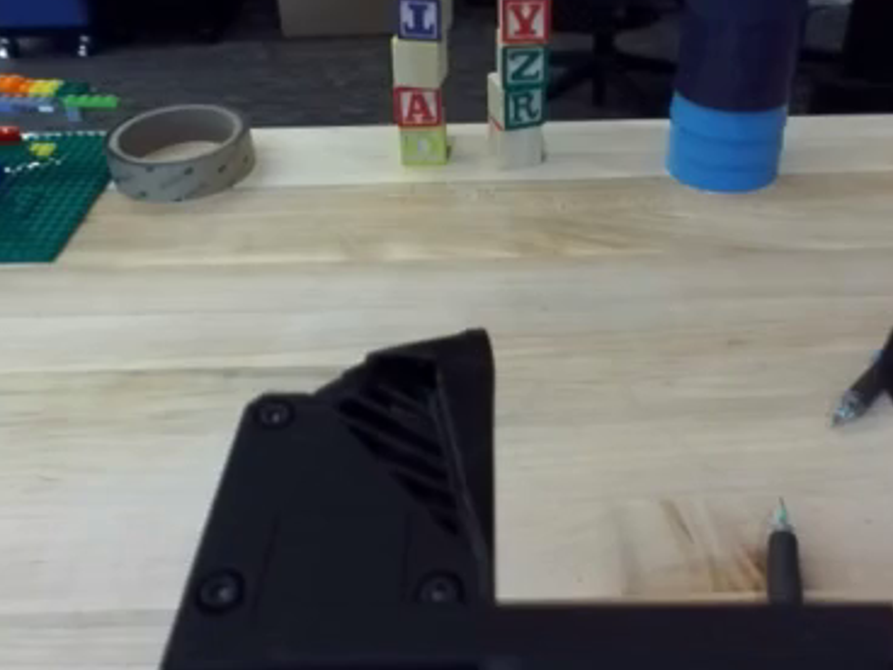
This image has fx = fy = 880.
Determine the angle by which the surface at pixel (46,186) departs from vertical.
89 deg

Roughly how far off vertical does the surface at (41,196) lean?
89 deg

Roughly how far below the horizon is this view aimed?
39 deg

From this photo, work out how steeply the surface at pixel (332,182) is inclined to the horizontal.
0 deg

